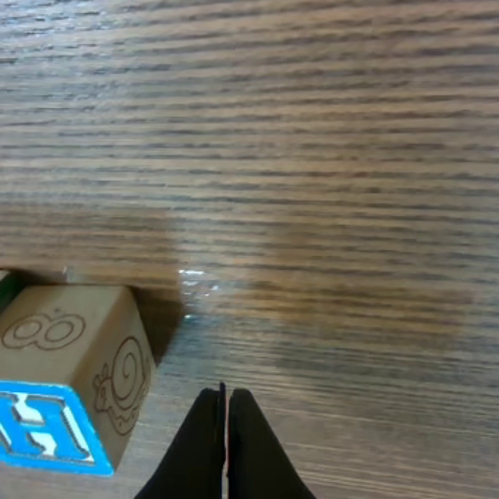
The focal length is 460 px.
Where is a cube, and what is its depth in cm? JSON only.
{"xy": [51, 377], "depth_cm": 8.6}
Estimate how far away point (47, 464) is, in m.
0.101
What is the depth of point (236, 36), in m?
0.075
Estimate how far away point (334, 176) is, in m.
0.085
